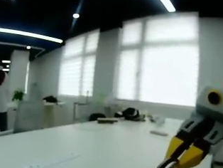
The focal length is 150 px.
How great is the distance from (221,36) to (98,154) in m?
2.573

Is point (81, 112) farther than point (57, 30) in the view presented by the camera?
No

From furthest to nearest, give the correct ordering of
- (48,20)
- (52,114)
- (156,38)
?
(48,20)
(52,114)
(156,38)

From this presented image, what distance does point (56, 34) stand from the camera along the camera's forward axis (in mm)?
4327

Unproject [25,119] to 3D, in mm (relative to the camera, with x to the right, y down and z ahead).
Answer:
(-936, 308, 1383)

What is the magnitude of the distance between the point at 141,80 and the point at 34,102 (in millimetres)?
1927

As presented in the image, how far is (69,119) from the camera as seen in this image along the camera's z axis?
11.573ft

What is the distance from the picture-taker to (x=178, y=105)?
2323 mm

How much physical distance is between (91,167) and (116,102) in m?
2.515

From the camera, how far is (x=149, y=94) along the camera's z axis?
2.661 metres

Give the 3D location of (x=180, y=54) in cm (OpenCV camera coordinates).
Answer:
(115.3, -55.4, 238.7)

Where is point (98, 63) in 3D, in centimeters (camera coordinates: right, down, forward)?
(-31.0, -46.8, 345.1)

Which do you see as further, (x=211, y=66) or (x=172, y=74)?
(x=172, y=74)

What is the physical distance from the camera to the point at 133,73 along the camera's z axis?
114.17 inches

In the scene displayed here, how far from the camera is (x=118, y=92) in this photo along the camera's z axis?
10.030 feet

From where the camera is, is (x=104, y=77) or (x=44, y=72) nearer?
(x=104, y=77)

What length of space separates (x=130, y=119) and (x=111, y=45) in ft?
6.798

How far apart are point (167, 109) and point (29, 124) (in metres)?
2.121

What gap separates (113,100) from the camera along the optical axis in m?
3.088

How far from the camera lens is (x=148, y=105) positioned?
2.648 meters

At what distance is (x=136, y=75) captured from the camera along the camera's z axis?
2.847 m

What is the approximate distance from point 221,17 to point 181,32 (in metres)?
0.821

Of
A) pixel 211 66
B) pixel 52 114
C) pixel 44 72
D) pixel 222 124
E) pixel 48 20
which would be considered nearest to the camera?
pixel 222 124
